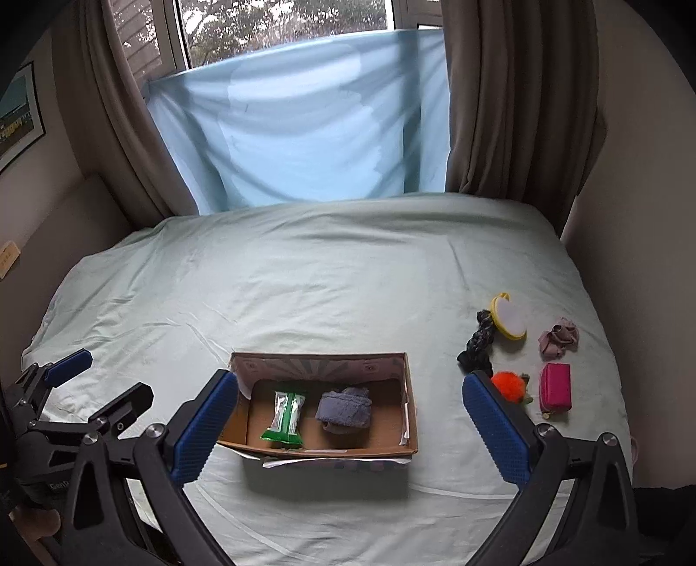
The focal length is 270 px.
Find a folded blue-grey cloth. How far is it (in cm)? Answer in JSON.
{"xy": [345, 409], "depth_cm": 39.8}
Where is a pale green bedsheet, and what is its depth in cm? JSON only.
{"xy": [304, 283], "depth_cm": 67.2}
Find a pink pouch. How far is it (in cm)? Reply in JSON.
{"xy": [555, 387], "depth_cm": 38.0}
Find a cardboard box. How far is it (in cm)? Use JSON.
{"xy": [411, 418], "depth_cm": 35.5}
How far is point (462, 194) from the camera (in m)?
0.796
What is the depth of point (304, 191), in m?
1.111
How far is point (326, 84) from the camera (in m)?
0.733
